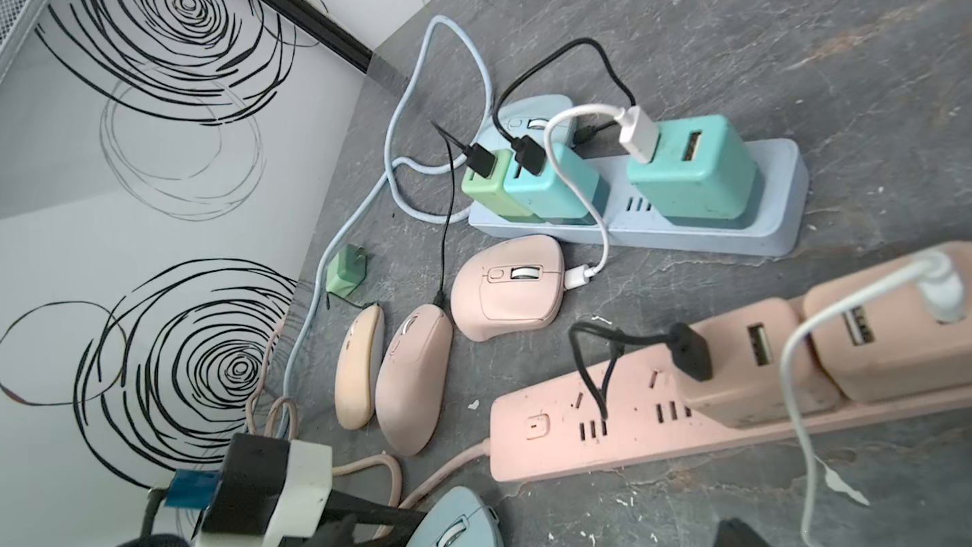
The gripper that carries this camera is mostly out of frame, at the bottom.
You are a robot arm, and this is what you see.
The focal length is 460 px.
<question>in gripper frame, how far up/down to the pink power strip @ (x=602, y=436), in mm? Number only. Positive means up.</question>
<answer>-67</answer>
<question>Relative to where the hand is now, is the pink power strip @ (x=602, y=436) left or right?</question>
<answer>right</answer>
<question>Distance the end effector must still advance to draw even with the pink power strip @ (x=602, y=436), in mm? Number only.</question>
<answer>99</answer>
